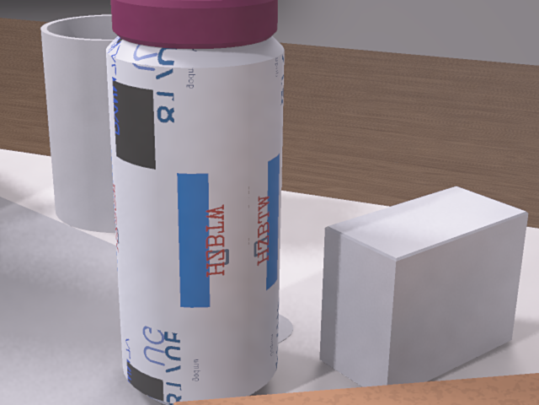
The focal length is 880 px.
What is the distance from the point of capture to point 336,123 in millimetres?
3512

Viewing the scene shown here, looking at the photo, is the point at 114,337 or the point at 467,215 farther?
the point at 114,337

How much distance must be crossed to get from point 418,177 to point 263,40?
2.684 meters

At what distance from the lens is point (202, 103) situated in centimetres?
28.0

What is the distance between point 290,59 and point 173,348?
172.71 inches

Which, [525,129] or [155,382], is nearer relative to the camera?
[155,382]

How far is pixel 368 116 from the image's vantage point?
3623 mm

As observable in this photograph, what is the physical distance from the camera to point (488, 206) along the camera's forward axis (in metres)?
0.362

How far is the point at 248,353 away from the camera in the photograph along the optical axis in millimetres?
320

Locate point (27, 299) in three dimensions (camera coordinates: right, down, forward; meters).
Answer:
(-0.112, 0.045, 0.408)

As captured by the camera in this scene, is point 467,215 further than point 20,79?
No

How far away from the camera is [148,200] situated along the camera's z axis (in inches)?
11.63

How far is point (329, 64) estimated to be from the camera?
452.3 centimetres

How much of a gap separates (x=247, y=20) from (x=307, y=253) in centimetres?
20.2

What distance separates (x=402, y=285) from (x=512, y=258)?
0.066 meters

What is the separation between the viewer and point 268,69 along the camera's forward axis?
0.289m

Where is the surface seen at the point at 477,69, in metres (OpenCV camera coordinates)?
(1.052, -0.672, 4.463)

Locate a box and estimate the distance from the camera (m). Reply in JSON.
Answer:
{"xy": [420, 287], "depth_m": 0.327}
